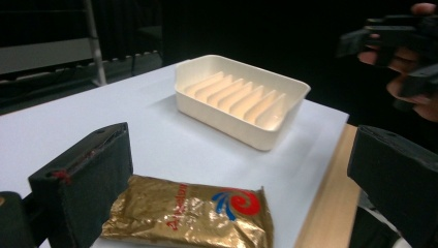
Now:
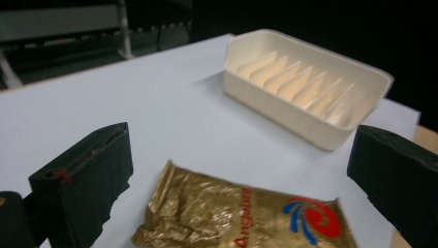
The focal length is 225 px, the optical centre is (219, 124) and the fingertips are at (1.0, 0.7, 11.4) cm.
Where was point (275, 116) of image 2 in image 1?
[219, 126]
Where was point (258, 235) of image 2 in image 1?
[187, 217]
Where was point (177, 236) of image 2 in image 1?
[121, 225]
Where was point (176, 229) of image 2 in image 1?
[121, 220]
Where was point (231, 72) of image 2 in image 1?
[181, 92]
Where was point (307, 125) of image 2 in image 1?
[244, 131]
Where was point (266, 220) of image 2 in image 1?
[195, 206]
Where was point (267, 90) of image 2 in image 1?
[209, 104]
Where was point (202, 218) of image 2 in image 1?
[143, 209]
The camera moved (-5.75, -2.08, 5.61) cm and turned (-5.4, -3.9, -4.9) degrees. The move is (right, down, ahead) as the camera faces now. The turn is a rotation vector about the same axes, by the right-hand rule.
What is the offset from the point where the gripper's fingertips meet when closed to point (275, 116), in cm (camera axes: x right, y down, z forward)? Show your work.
In image 1: (219, 126)
Lens distortion: small
Without the rotation = (219, 126) rotated by (5.4, 3.9, 4.9) degrees = (235, 105)
Shift in x = 235 − 275 = -40 px
Pixels from centre = 235 − 219 = 16 px
Depth = (focal length × move right − pixels from centre × move ahead) ÷ shift = (225 × (-5.75) − 16 × 5.61) ÷ (-40) = (-1293.75 − 89.76) ÷ (-40) = -1383.51 ÷ (-40) = 34.6 cm
Right of the camera = (x − centre x) × depth ÷ focal length = (275 − 219) × 34.6 ÷ 225 = 8.6 cm
Down from the camera = (y − centre y) × depth ÷ focal length = (116 − 124) × 34.6 ÷ 225 = -1.2 cm
Offset = (right, down, depth) − fingertips = (8.6, -1.2, 34.6) − (1.0, 0.7, 11.4) = (7.6, -1.9, 23.2) cm
Between the fingers? no
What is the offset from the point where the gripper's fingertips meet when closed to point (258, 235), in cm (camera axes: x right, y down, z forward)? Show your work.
In image 1: (187, 217)
Lens distortion: small
Without the rotation = (187, 217) rotated by (5.4, 3.9, 4.9) degrees = (197, 190)
Shift in x = 197 − 258 = -61 px
Pixels from centre = 197 − 219 = -22 px
Depth = (focal length × move right − pixels from centre × move ahead) ÷ shift = (225 × (-5.75) − (-22) × 5.61) ÷ (-61) = (-1293.75 − (-123.42)) ÷ (-61) = -1170.33 ÷ (-61) = 19.2 cm
Right of the camera = (x − centre x) × depth ÷ focal length = (258 − 219) × 19.2 ÷ 225 = 3.3 cm
Down from the camera = (y − centre y) × depth ÷ focal length = (235 − 124) × 19.2 ÷ 225 = 9.5 cm
Offset = (right, down, depth) − fingertips = (3.3, 9.5, 19.2) − (1.0, 0.7, 11.4) = (2.3, 8.8, 7.8) cm
Between the fingers? no
